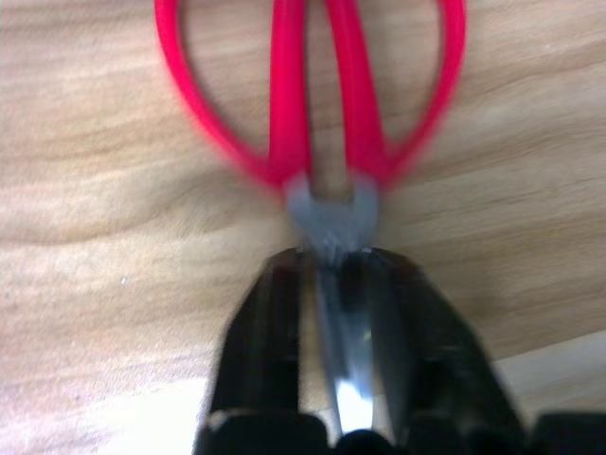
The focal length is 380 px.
The red plastic scissor handles located at (289, 95) is how far from the camera?
a: 11 centimetres
b: 38 centimetres
c: 21 centimetres
Answer: a: 11 centimetres
What's the z-distance of the spot at pixel (454, 235) from the camera?
a: 16 centimetres
b: 11 centimetres
Answer: b: 11 centimetres
At what distance from the camera does the spot at pixel (149, 334) appear?
a: 17 centimetres
b: 11 centimetres
c: 7 centimetres
Answer: b: 11 centimetres
Can you tell how far the spot at pixel (284, 191) is from the camera?
a: 1 centimetre
b: 5 centimetres
c: 10 centimetres
d: 3 centimetres
Answer: c: 10 centimetres
Looking at this photo, what's the depth of the spot at pixel (564, 349)?
a: 24 centimetres
b: 11 centimetres
Answer: b: 11 centimetres
How far into the scene is the spot at pixel (31, 335), counting from the camera?
a: 98 centimetres
b: 11 centimetres
c: 47 centimetres
d: 22 centimetres
Answer: b: 11 centimetres
